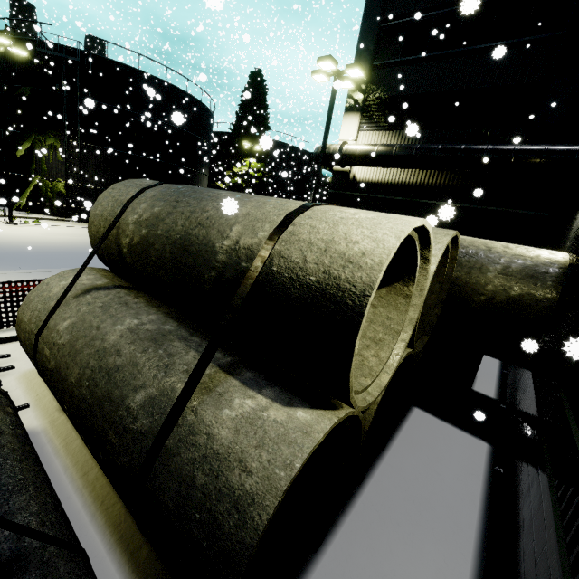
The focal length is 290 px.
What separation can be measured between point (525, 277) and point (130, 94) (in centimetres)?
2839

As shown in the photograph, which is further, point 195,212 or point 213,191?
point 213,191

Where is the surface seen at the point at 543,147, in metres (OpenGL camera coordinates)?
(8.37, 4.67, -9.55)

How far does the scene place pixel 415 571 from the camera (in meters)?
3.20

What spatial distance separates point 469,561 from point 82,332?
18.0 feet

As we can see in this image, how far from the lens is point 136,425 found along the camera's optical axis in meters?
2.71

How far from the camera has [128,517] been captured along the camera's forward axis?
3254 mm

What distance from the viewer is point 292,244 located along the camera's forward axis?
2.78 metres

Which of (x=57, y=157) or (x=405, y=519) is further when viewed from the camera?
(x=57, y=157)

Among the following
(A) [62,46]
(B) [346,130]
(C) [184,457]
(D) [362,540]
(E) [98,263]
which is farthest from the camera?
(A) [62,46]

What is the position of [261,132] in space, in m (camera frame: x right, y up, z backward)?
(-3.24, 18.42, -33.97)

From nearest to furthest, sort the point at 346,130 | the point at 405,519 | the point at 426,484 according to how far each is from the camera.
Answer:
the point at 405,519, the point at 426,484, the point at 346,130

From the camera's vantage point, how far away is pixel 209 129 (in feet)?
99.2

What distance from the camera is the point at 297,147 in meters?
39.0

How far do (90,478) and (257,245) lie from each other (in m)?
3.58

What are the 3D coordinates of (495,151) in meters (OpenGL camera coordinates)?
(7.30, 4.89, -10.27)

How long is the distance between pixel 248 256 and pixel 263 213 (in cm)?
59

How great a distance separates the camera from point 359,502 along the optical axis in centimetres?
389

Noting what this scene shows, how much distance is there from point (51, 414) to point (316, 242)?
4.90 meters

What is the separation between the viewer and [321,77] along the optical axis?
13.4 m

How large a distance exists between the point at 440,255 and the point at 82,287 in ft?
17.8

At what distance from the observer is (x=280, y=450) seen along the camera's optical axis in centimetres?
219

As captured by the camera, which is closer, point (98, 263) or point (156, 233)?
point (156, 233)
